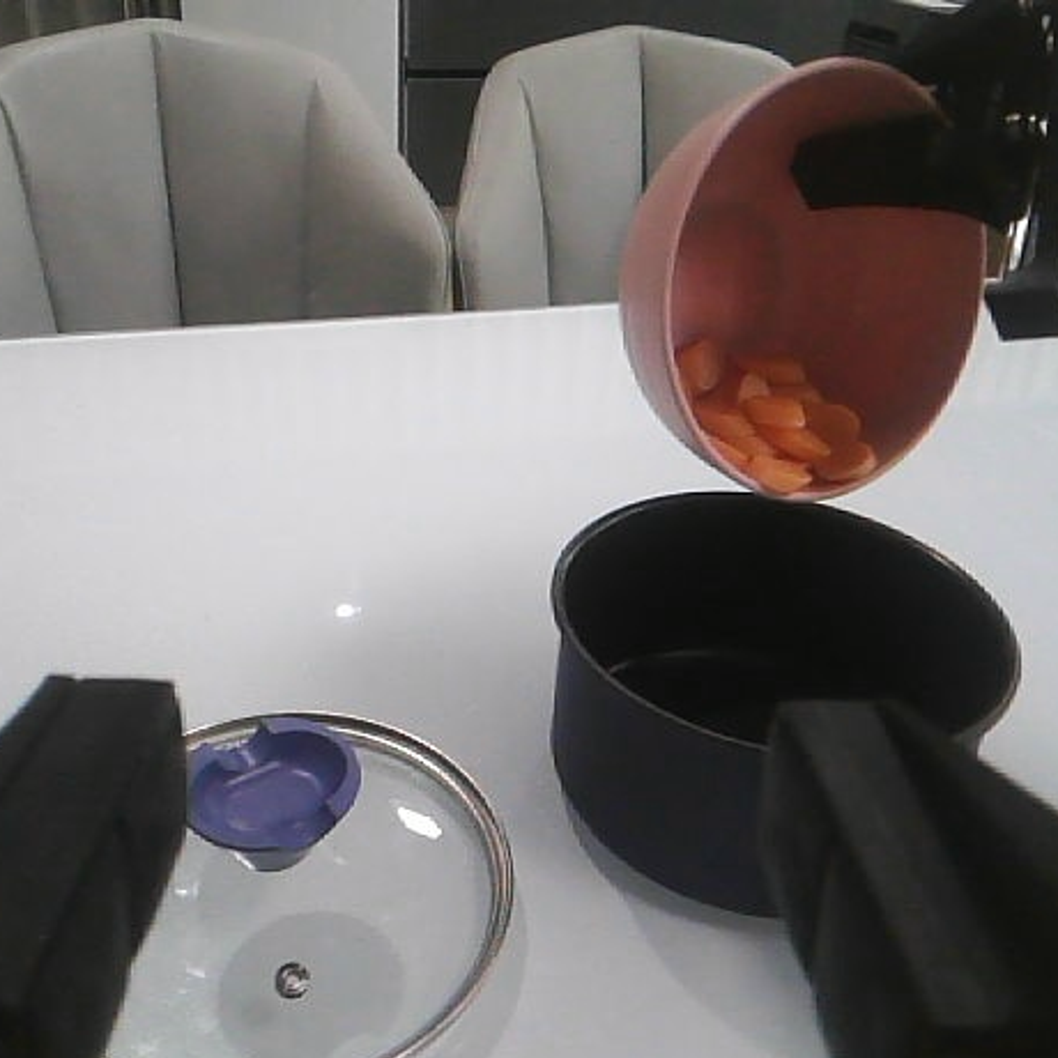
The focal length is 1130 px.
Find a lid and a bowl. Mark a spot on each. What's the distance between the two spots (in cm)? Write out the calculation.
Lid: at (313, 953), depth: about 39.8 cm
Bowl: at (760, 297), depth: about 41.7 cm
Gap in the image plane: about 28.3 cm
Depth gap = 41.7 - 39.8 = 1.9 cm
Distance = sqrt(gap in the image plane^2 + depth gap^2) = sqrt(28.3^2 + 1.9^2) = 28.4 cm
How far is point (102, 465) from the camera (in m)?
0.69
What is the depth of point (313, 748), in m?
0.40
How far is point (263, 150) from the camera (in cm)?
108.4
